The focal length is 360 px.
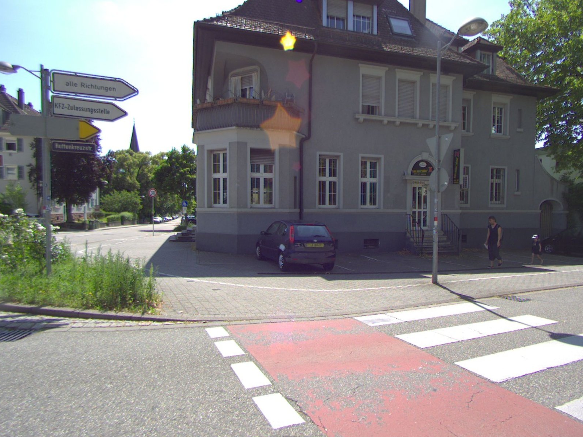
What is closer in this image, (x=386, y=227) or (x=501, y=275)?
(x=501, y=275)

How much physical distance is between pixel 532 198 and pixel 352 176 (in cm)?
1240

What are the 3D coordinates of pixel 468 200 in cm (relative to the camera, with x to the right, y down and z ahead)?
(963, -97, 1943)

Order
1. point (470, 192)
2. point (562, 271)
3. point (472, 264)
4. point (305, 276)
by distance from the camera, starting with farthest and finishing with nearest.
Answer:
point (470, 192) > point (472, 264) > point (562, 271) > point (305, 276)

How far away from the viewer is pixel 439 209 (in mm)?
17071

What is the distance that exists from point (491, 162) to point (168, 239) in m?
18.0

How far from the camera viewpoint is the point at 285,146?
46.3ft

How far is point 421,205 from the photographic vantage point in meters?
17.4

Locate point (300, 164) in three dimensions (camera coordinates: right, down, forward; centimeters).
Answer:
(38, -217, 1507)

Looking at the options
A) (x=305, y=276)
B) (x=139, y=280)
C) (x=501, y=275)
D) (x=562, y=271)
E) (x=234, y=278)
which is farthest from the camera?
(x=562, y=271)

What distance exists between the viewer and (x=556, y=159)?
24.0 metres

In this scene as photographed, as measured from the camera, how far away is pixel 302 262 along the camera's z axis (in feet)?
38.9

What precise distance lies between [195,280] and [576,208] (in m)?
23.0

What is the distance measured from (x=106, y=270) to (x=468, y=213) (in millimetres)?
18539

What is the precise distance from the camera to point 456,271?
35.5ft

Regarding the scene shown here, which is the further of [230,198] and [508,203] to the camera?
[508,203]

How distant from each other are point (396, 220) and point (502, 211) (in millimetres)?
8014

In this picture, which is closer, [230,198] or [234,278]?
[234,278]

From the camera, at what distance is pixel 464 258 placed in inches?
568

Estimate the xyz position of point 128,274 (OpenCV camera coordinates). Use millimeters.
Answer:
(-2721, 901, 6013)

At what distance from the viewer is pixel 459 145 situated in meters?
19.2

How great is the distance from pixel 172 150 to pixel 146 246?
88.5 ft

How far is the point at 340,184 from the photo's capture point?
51.3 feet
